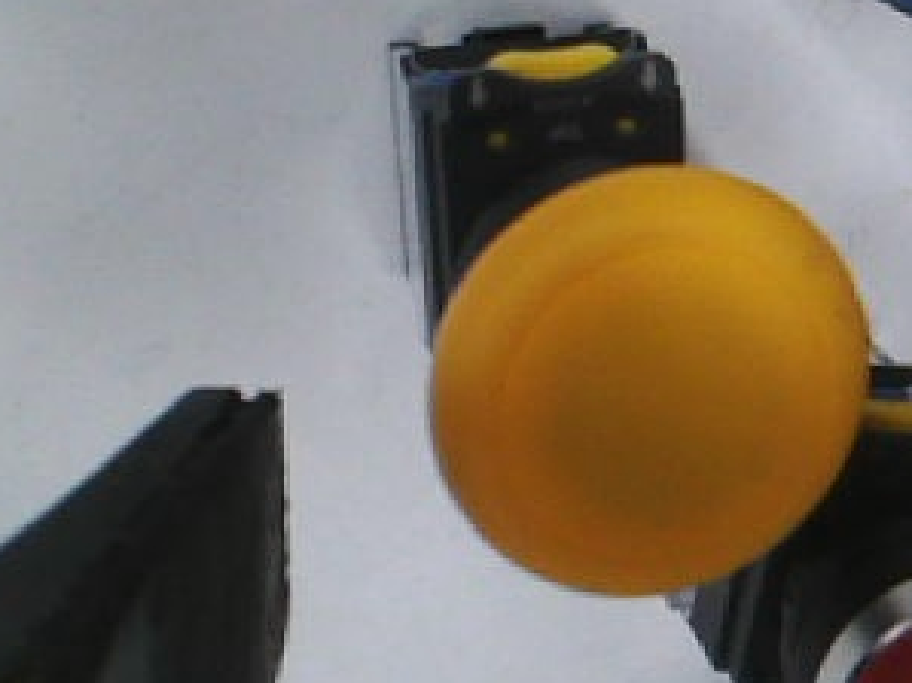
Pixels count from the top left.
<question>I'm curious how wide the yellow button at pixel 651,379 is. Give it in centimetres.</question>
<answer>3.8 centimetres</answer>
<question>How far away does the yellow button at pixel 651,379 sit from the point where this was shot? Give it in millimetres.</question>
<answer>126 millimetres</answer>
